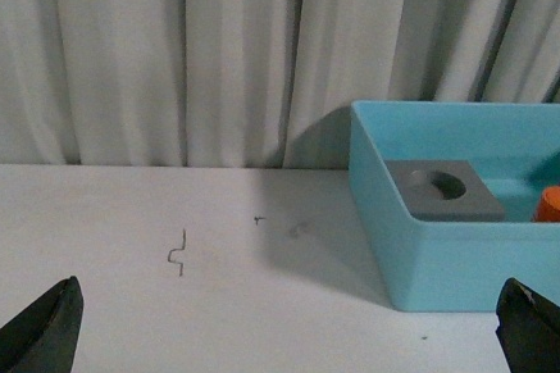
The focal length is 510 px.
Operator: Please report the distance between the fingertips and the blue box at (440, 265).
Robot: around 13.9 in
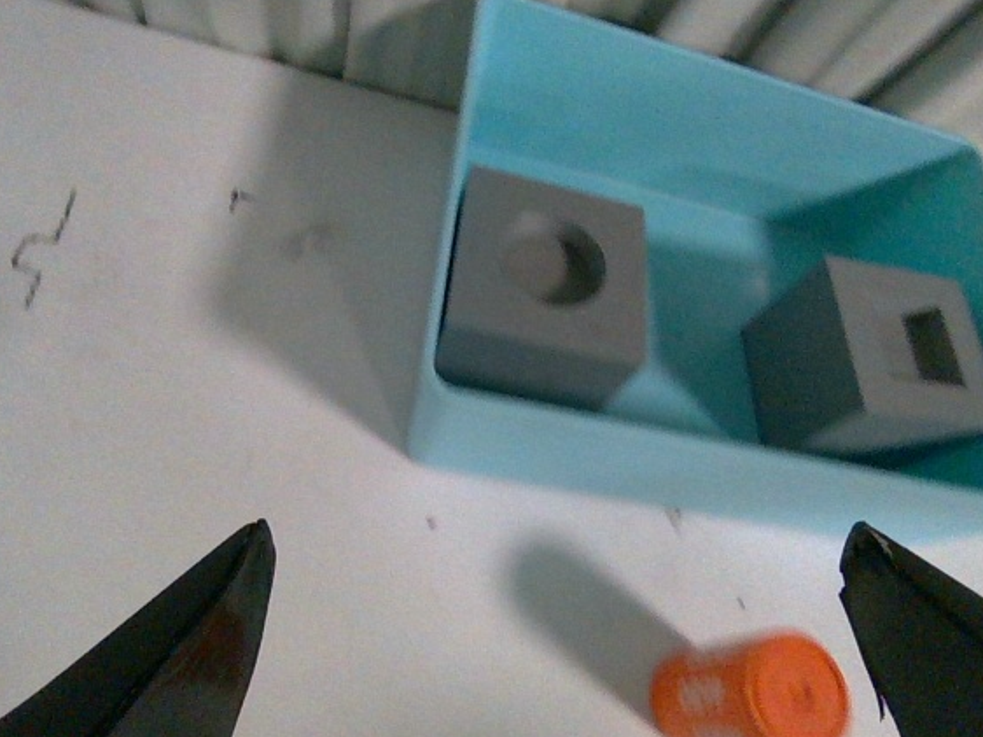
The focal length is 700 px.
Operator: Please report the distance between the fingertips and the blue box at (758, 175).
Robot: around 16.1 in
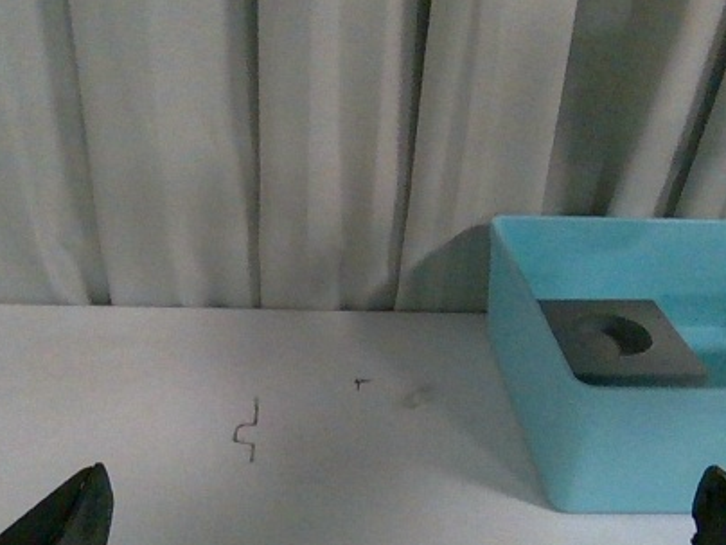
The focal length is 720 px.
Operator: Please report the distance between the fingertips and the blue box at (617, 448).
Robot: around 13.9 in
